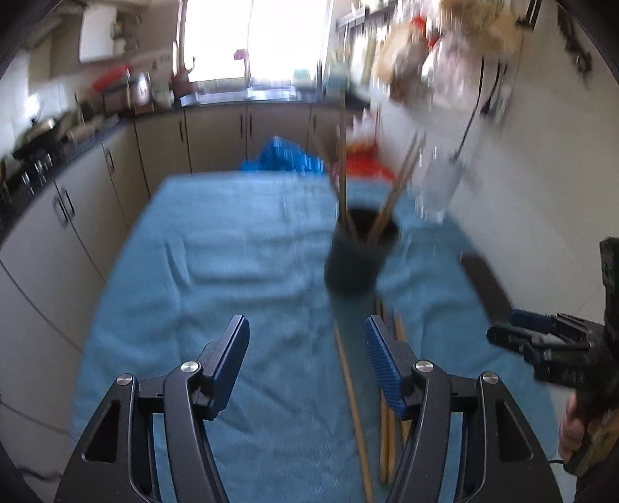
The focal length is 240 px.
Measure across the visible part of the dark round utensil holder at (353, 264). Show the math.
True size ≈ 11.7 cm
Edges: (335, 292), (377, 213)
Apparent size = √((377 - 335)² + (292 - 213)²) = 89 px
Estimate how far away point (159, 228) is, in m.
0.364
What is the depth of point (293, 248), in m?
0.367
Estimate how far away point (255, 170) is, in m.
0.783
